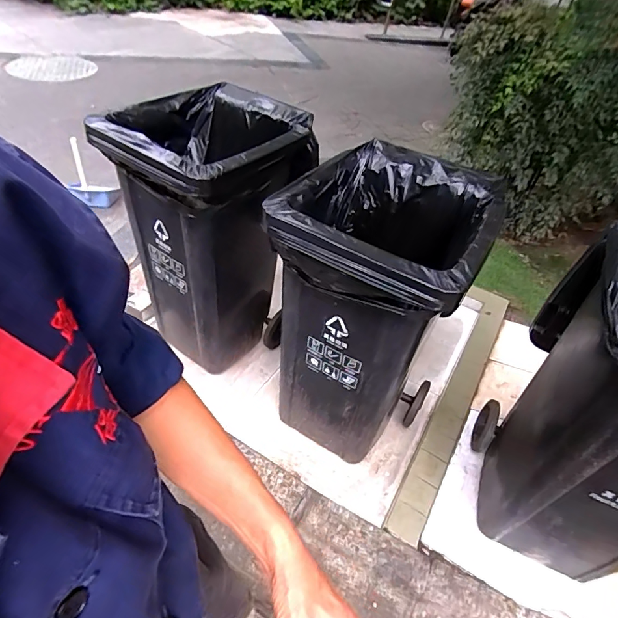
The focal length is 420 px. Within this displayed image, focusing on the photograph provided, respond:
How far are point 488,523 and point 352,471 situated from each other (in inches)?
16.82

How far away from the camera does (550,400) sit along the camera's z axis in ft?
3.947

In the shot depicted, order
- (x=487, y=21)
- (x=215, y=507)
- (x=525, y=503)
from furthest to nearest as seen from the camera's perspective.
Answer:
(x=487, y=21), (x=525, y=503), (x=215, y=507)

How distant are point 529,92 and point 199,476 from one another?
2085 millimetres

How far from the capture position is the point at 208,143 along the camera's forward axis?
4.447 feet

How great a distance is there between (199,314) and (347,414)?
0.581 meters

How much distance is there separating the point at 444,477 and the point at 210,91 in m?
1.440

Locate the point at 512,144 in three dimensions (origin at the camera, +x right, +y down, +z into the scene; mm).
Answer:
(970, -781, 2001)

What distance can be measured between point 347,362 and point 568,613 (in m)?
0.884

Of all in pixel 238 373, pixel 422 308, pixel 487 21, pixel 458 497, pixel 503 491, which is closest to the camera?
pixel 422 308

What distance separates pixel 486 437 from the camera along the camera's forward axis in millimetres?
1383

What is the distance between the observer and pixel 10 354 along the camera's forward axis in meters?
0.185

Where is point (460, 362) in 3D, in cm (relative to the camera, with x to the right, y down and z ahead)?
(64.7, 22.7, 179.9)

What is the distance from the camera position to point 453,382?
67.46 inches

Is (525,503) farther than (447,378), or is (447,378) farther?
(447,378)

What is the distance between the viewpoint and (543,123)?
185.7 centimetres

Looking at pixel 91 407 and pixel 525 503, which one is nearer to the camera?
pixel 91 407

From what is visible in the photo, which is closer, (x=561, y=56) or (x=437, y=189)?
(x=437, y=189)

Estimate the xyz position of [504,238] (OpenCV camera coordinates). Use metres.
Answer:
(1.139, -0.411, 2.449)

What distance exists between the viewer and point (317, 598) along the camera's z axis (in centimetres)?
32.3

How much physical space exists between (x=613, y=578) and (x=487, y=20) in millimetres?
2110

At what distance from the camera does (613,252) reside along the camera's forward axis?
85.6cm

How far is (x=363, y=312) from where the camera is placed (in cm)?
93.5
